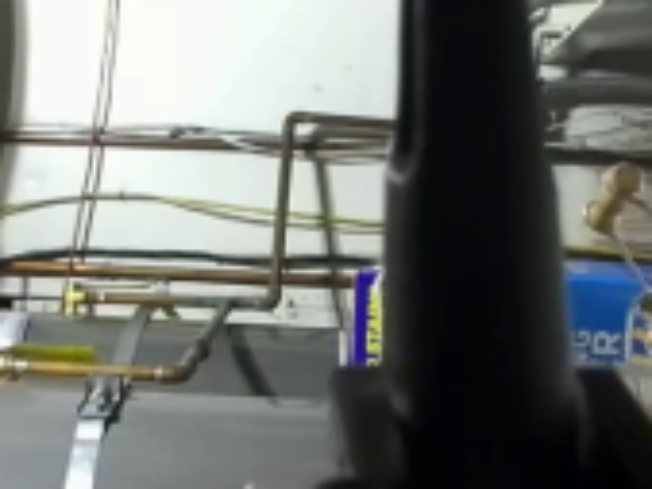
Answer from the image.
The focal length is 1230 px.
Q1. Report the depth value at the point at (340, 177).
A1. 2.41 m

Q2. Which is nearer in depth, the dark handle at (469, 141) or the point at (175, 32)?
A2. The dark handle at (469, 141)

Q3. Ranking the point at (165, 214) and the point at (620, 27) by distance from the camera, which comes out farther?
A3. The point at (165, 214)

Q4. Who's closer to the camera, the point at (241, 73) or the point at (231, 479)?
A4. The point at (231, 479)

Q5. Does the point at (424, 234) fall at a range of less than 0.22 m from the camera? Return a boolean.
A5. True

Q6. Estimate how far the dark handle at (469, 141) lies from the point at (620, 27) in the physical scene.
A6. 2.01 m

